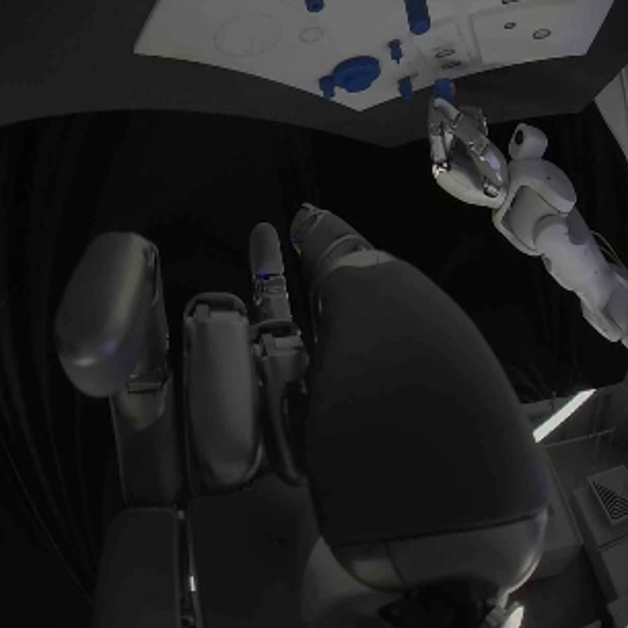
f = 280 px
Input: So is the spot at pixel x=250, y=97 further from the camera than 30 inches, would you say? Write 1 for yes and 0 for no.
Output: 0
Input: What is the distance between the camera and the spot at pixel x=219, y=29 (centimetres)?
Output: 19.6 centimetres.
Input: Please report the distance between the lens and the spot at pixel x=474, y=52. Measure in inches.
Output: 11.4 inches.
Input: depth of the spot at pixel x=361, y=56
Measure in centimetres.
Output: 30.1 centimetres.
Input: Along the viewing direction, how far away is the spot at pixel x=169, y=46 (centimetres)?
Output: 19.4 centimetres.
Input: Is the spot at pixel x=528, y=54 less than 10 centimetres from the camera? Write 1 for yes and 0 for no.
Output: 0
